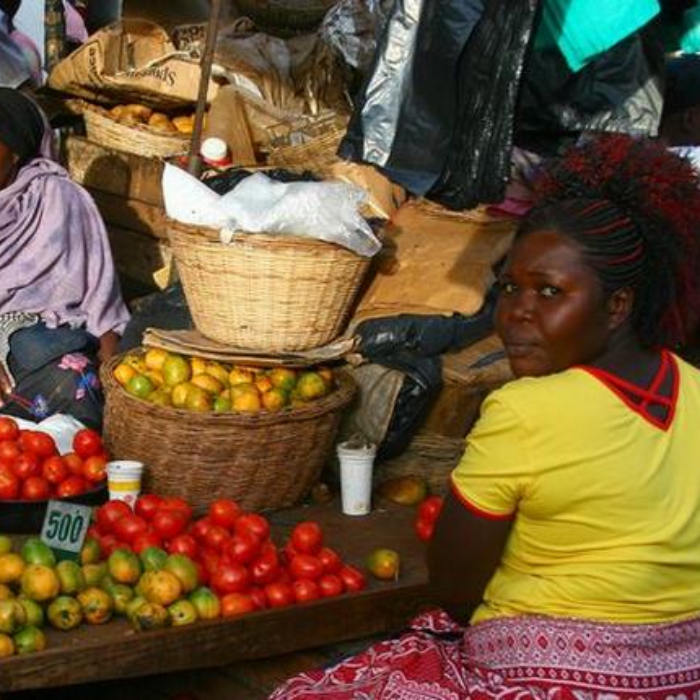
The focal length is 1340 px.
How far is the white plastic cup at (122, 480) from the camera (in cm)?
365.8
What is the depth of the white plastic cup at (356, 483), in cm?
398.2
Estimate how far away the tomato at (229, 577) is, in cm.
321.9
